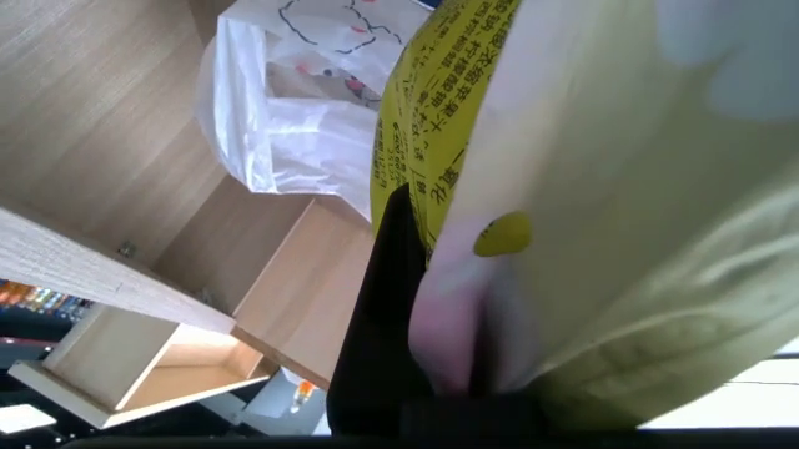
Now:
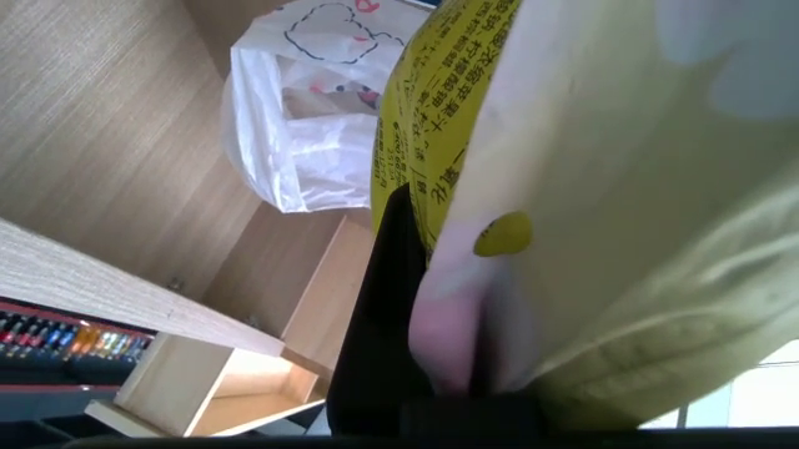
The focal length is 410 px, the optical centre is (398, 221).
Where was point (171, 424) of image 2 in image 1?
[105, 393]
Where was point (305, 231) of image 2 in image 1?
[270, 210]
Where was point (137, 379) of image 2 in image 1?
[71, 344]
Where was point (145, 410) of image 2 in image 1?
[77, 377]
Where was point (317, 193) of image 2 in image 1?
[289, 176]
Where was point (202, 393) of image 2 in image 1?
[142, 364]
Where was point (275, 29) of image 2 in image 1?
[268, 4]
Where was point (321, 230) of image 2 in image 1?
[287, 210]
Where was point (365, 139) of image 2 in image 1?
[347, 127]
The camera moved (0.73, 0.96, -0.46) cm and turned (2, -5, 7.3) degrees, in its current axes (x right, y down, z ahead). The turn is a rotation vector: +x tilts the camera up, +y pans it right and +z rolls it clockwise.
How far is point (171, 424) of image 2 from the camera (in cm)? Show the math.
Match in image 1: (105, 393)
Lens distortion: small
With the camera's turn undone = (105, 393) rotated by (-2, 5, -7.3) degrees = (175, 433)
Shift in y = 433 − 424 = 9 px, too small to triangulate
Depth ≈ 57.5 cm
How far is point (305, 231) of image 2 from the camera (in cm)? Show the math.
Match in image 1: (270, 210)
Lens distortion: small
With the camera's turn undone = (270, 210) rotated by (-2, 5, -7.3) degrees = (309, 238)
Shift in y = 238 − 231 = 7 px, too small to triangulate
Depth ≈ 68.4 cm
